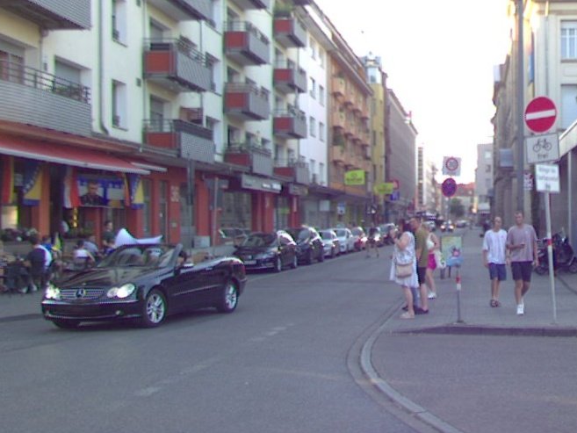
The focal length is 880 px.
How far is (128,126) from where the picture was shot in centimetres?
3147

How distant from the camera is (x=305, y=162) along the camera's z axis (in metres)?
62.9

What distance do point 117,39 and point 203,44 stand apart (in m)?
8.66

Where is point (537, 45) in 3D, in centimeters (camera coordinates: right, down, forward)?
(1759, -1182, 5996)

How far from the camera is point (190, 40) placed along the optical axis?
125 feet

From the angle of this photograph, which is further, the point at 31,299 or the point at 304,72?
the point at 304,72

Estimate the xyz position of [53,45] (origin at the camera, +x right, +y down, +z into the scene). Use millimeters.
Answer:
(-6392, -4638, 25871)

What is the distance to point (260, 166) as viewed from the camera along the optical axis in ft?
142

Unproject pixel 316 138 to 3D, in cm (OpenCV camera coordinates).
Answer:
(229, -576, 6693)

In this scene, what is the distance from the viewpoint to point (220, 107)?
42.2m

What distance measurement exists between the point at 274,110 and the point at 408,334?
39.5m

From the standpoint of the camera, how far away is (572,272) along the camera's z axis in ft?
86.2

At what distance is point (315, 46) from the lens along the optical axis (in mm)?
67045

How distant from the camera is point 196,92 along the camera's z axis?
35.7 m

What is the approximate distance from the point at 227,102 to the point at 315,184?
21647 mm

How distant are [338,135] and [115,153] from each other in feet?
153

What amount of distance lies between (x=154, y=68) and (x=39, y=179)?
8820 millimetres

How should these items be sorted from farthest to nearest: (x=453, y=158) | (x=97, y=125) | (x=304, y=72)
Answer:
1. (x=304, y=72)
2. (x=97, y=125)
3. (x=453, y=158)

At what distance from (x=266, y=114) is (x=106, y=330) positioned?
103 ft

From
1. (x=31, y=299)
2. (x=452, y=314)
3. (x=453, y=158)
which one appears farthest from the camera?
(x=453, y=158)

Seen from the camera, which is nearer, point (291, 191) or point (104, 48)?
point (104, 48)

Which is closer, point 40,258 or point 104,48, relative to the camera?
point 40,258

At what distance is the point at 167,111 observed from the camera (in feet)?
117
